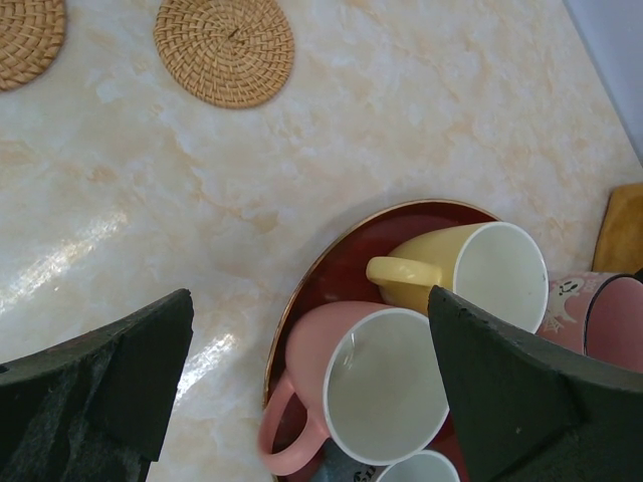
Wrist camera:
[request] how far in front of the tool tip is the pink cup at (586,318), along the approach
[reply] about 1.7 inches
[request] depth from camera for the pale yellow cup at (489,263)
[reply] about 10.9 inches
[request] Which way is the pale yellow cup at (489,263) from the fingertips, left or right, and how far?
[reply] right: 4.8 inches
[request] Is the pink cup at (586,318) to the gripper's left or to its right?
[reply] right
